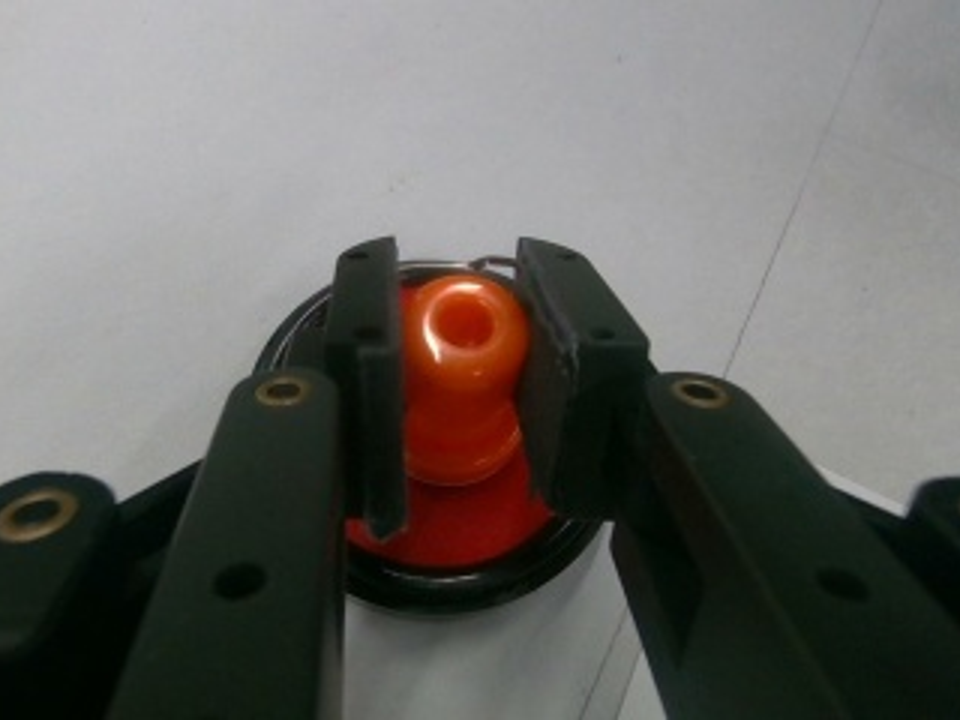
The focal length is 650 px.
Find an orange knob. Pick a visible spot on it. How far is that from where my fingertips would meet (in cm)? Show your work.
Where the fingertips would meet: pixel (439, 332), depth ≈ 10.8 cm
Orange knob: pixel (466, 337), depth ≈ 10.2 cm
Forward = object depth - fingertip depth = 10.2 - 10.8 = -0.6 cm
Right of the fingertips ≈ 0.4 cm
Down from the fingertips ≈ 0.1 cm
Distance = sqrt(forward^2 + right^2 + down^2) = sqrt((-0.6)^2 + 0.4^2 + 0.1^2) = 0.7 cm
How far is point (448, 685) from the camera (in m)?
0.107
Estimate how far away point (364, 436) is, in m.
0.079
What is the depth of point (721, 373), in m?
0.138
